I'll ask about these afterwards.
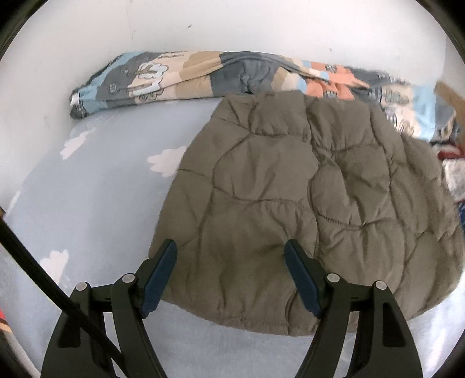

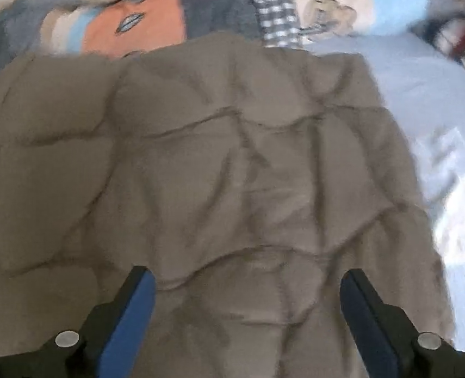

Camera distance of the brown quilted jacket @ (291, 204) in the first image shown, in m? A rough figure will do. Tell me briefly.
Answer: Roughly 0.14 metres from the viewpoint.
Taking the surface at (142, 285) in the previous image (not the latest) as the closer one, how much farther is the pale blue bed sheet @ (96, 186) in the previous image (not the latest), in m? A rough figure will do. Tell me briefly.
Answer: Around 0.21 metres deeper.
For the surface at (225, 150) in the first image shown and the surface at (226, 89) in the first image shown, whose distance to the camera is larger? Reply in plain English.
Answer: The surface at (226, 89) in the first image shown, I'd say.
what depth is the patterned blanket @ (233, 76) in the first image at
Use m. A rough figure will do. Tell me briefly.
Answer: Somewhere near 0.43 metres.
